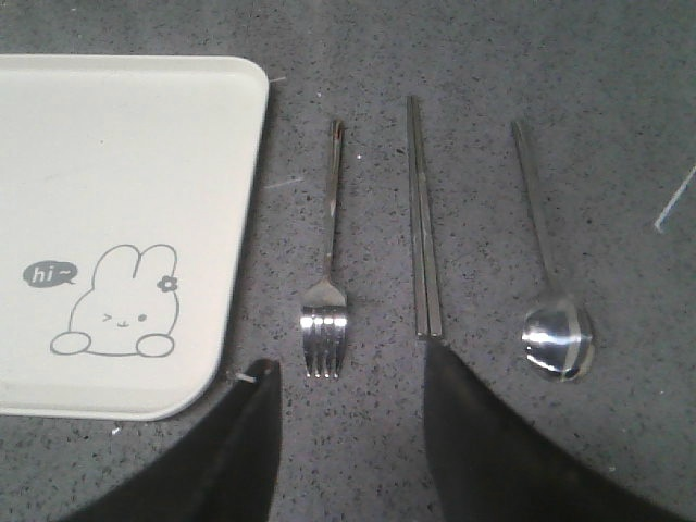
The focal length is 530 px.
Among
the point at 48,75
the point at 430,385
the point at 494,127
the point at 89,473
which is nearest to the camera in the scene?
the point at 430,385

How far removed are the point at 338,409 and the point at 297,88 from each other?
0.783 feet

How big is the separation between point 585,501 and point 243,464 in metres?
0.05

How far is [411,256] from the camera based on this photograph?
318 millimetres

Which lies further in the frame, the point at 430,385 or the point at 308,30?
the point at 308,30

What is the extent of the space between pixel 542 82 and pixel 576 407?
0.775 feet

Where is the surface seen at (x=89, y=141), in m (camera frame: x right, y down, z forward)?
(-0.177, -0.074, 0.374)

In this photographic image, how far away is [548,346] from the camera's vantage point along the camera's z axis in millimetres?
283

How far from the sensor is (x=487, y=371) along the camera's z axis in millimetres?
279

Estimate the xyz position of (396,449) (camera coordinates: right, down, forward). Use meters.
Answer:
(0.025, 0.098, 0.261)

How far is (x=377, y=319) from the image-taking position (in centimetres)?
29.8

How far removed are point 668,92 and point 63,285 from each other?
41.8 cm

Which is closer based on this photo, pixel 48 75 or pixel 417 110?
pixel 417 110

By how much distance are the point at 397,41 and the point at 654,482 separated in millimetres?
336

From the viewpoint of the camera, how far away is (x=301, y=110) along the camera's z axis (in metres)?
0.39

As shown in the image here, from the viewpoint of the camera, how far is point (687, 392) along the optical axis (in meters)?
0.27

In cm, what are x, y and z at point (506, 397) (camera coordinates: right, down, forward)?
(8.2, 7.5, 27.2)

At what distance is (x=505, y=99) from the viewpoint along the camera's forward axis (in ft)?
1.26

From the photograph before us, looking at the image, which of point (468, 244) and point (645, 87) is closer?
point (468, 244)

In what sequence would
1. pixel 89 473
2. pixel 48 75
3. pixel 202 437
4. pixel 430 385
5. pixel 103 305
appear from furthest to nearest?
pixel 48 75 > pixel 103 305 > pixel 89 473 > pixel 430 385 > pixel 202 437

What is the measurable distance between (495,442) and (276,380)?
0.05 meters

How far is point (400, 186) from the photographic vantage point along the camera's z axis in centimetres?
34.6

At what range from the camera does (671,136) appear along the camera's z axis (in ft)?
1.18
